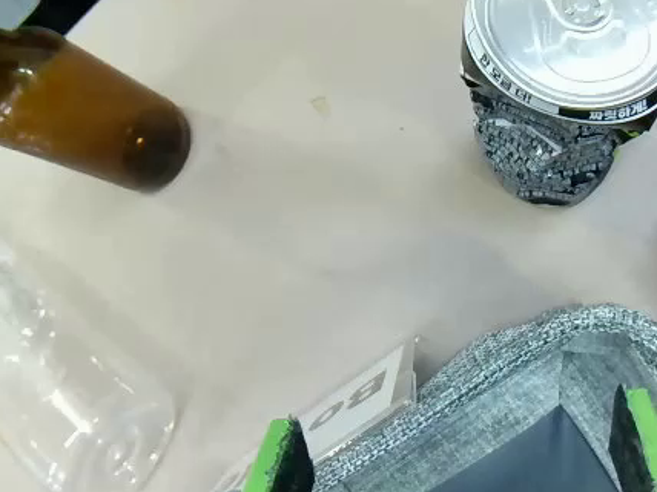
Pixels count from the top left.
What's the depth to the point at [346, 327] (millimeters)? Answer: 256
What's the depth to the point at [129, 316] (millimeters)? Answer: 297
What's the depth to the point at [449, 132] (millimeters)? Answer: 252
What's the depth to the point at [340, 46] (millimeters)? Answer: 276
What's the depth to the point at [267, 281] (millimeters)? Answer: 272
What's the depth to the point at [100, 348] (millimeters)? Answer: 301
